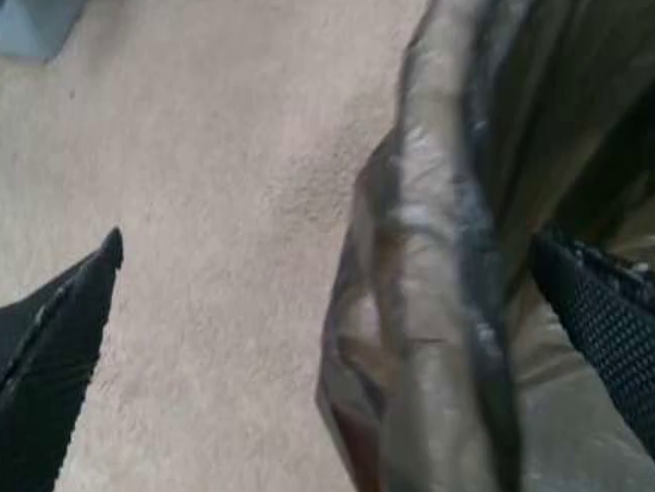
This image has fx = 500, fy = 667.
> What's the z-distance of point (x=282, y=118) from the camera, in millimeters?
452 millimeters, roughly.
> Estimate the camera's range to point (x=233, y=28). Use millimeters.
It's 500 millimeters away.
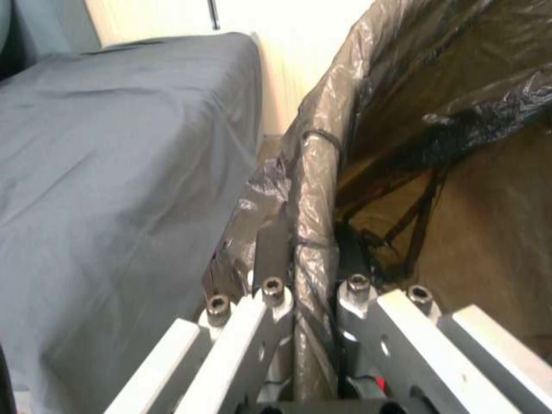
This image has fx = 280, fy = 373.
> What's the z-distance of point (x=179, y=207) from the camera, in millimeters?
428 millimeters, roughly.
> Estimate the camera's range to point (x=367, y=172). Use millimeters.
It's 200 millimeters away.
